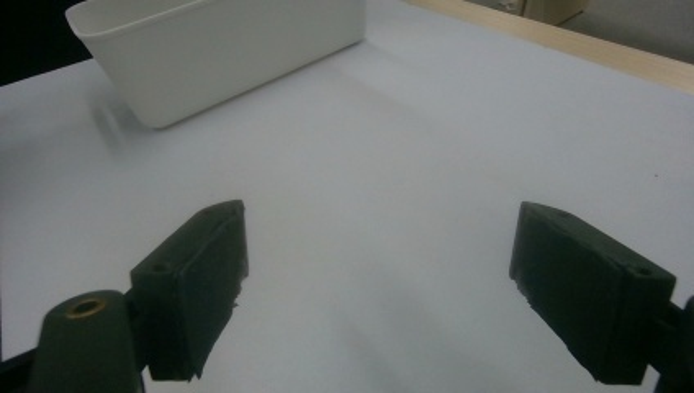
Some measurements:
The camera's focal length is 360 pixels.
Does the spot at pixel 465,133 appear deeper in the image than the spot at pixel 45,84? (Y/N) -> N
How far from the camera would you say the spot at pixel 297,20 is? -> 34.4 cm
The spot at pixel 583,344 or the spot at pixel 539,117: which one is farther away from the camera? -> The spot at pixel 539,117
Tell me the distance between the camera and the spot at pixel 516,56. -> 35.8 cm
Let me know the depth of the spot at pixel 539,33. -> 42.9 cm
